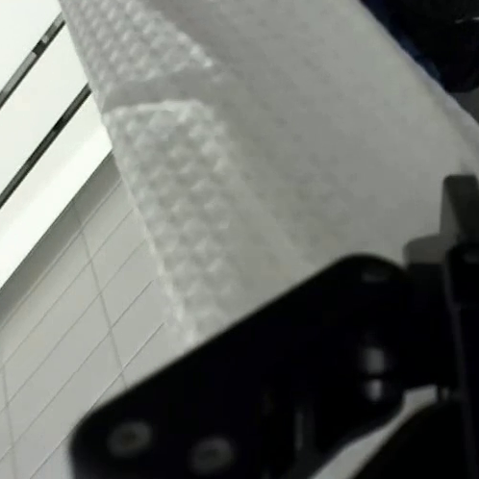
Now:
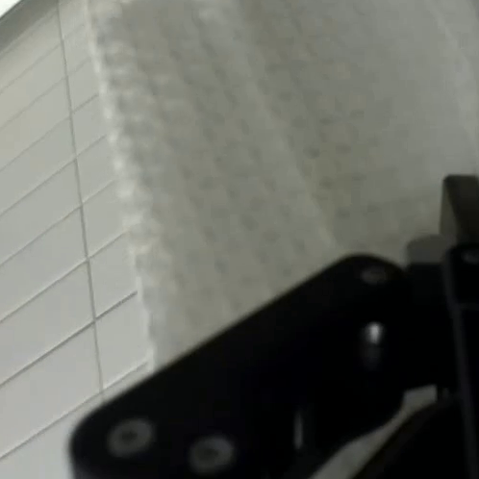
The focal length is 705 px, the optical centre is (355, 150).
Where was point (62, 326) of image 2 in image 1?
out of view
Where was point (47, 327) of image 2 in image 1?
out of view
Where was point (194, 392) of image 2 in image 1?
on the gripper
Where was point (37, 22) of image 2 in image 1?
[65, 244]
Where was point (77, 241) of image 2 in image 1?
hidden
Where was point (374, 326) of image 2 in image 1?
on the gripper
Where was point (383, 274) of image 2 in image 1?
on the gripper
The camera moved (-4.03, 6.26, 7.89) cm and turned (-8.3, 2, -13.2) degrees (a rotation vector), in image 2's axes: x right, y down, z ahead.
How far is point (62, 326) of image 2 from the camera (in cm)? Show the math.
Same point in image 1: out of view, so can't triangulate
Depth by eye ≈ 69.7 cm
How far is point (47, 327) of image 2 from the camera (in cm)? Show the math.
Same point in image 1: out of view, so can't triangulate
Depth by eye ≈ 70.7 cm
